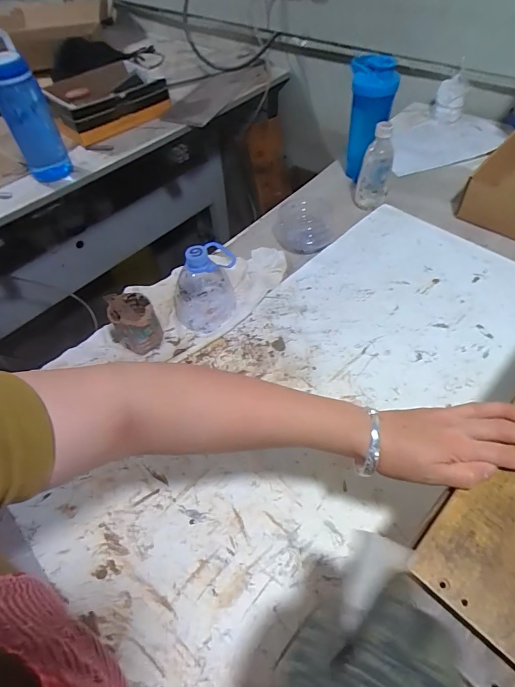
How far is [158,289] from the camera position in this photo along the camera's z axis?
2.388 ft

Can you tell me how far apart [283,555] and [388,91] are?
0.797 meters

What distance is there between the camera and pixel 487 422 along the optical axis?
356 mm

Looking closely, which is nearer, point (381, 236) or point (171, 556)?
point (171, 556)

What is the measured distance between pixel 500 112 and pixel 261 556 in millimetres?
1168

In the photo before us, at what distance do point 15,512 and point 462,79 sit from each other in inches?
50.78

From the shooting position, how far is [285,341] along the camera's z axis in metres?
0.630

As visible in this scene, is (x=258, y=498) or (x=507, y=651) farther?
(x=258, y=498)

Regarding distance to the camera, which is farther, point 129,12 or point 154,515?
point 129,12

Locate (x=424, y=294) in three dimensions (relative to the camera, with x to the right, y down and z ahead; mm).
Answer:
(279, -83, 675)

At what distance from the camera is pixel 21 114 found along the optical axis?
0.990m

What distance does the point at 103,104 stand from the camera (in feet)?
3.820

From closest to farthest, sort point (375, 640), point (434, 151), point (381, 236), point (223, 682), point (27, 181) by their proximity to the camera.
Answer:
point (375, 640) < point (223, 682) < point (381, 236) < point (434, 151) < point (27, 181)

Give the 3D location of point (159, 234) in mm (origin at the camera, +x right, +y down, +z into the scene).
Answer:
(-448, -500, 1841)

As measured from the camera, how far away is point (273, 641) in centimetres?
39.5

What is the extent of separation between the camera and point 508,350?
0.597 m

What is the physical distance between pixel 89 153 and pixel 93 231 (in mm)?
446

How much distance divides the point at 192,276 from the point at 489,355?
47.8cm

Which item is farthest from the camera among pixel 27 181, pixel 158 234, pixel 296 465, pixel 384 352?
pixel 158 234

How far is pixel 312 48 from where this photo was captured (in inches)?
50.78

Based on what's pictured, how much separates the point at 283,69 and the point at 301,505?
144.8 centimetres

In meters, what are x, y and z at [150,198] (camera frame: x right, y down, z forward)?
(-0.464, -0.631, 1.750)

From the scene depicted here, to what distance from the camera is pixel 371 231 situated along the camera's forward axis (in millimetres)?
778
